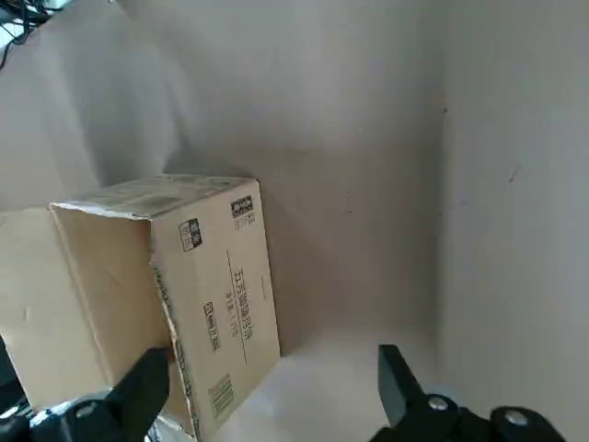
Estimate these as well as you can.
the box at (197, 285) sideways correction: Left 4.7 inches.
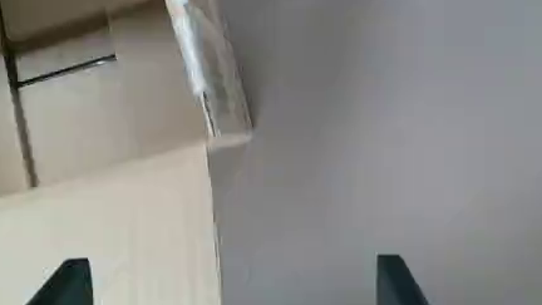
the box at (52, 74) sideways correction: Left 8.3 inches.
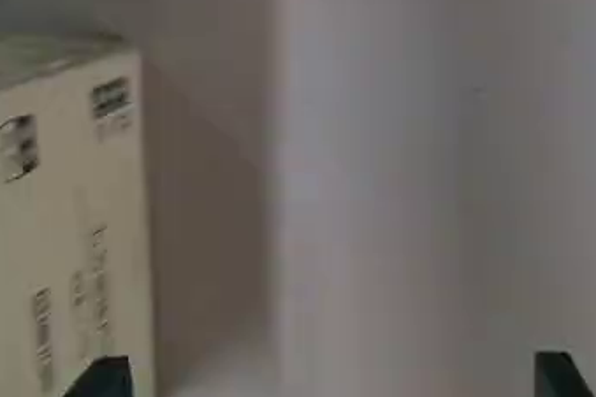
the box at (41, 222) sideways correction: Left 8.2 inches.
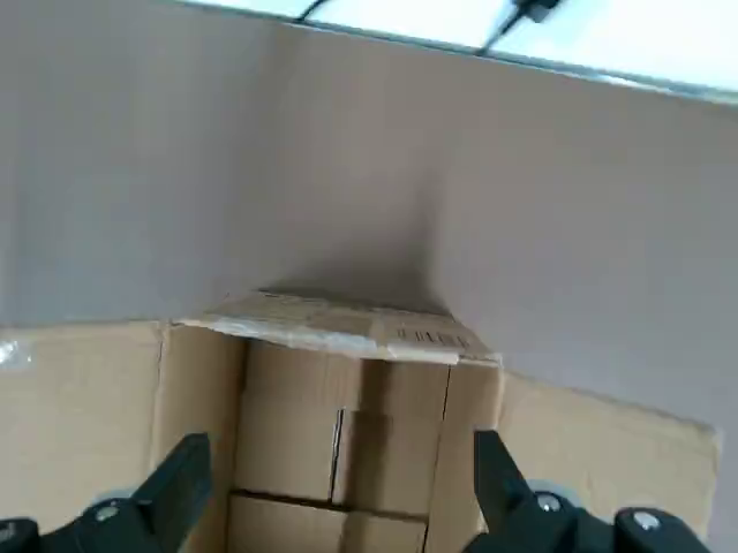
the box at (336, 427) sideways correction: Left 1.2 inches.
